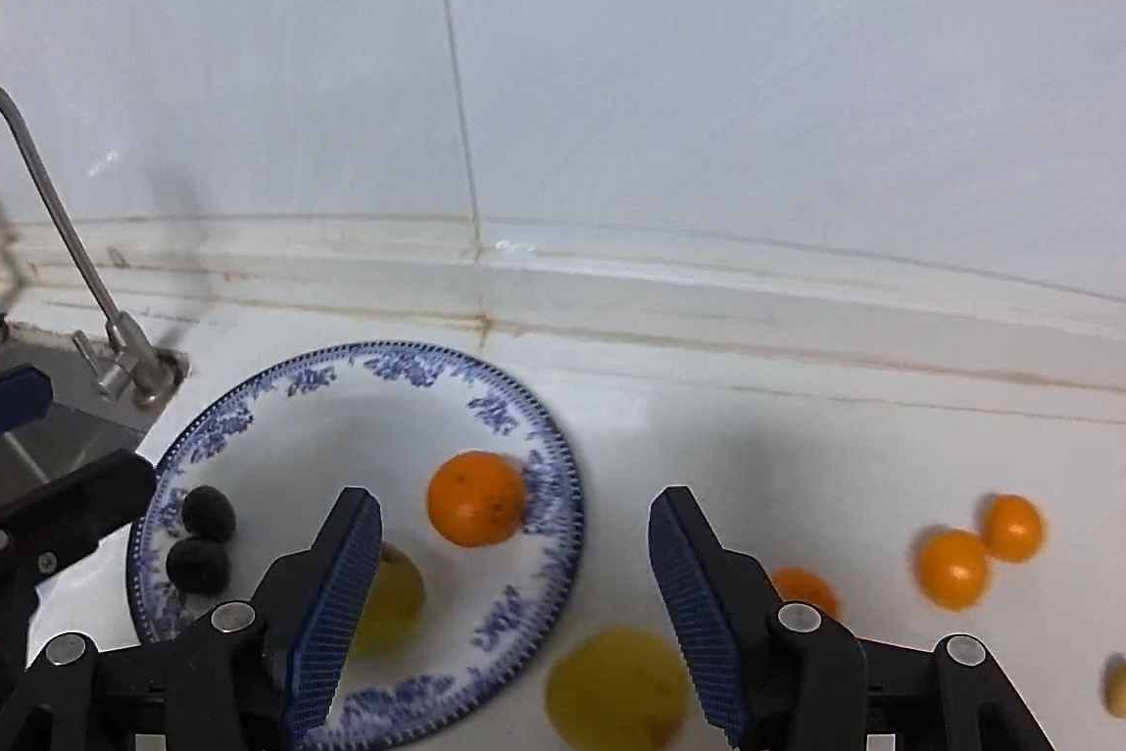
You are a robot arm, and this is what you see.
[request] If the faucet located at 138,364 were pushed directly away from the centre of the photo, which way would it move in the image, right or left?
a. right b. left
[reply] b. left
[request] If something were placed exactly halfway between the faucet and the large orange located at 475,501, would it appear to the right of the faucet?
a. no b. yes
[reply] b. yes
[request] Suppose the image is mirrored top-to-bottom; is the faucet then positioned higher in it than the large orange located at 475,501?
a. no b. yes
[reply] a. no
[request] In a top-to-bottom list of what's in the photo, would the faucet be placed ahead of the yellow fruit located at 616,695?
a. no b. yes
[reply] b. yes
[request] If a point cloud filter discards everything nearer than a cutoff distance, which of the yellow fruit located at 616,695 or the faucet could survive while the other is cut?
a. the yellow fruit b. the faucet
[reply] b. the faucet
